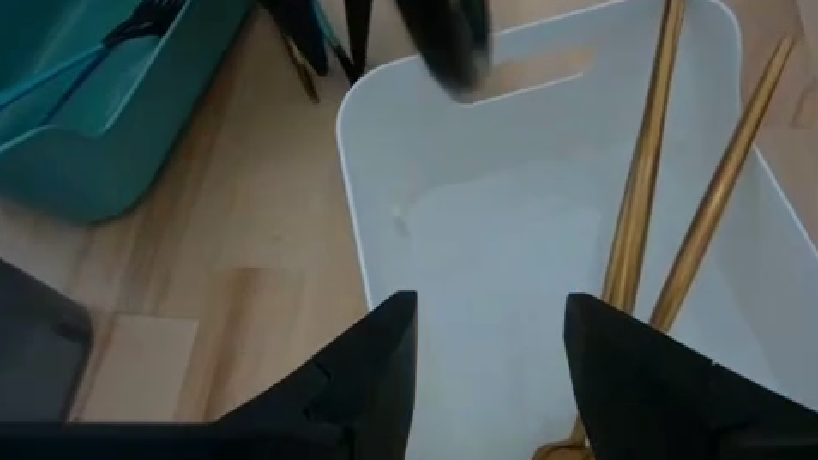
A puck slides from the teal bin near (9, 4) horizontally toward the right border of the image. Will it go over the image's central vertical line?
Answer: yes
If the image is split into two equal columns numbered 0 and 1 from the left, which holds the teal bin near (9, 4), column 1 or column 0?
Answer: column 0
